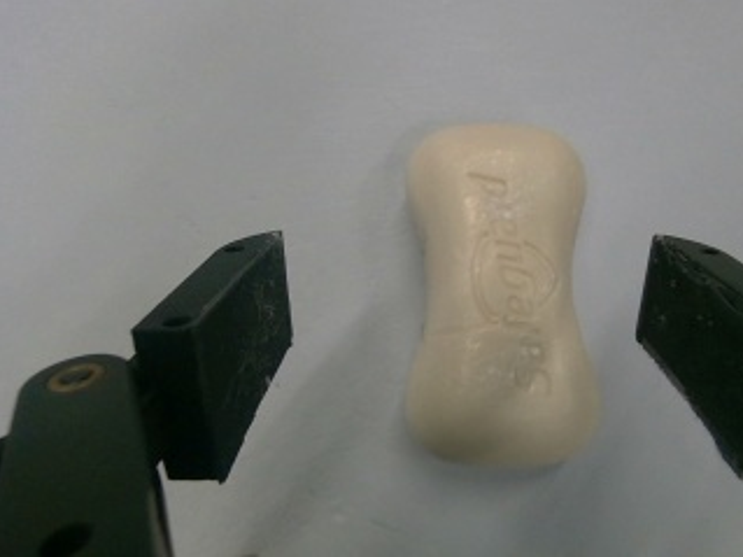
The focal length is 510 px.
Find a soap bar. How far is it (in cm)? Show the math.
Location: (504, 383)
Edge pixels: (501, 124), (501, 464)
Size in pixels = 464 - 124 = 340 px
Physical size ≈ 8.9 cm
Distance from the camera = focal length × physical size / size in pixels = 510 × 8.9 / 340 = 13.3 cm
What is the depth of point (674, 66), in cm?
17.7
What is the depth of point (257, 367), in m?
0.090
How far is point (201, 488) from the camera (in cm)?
14.2
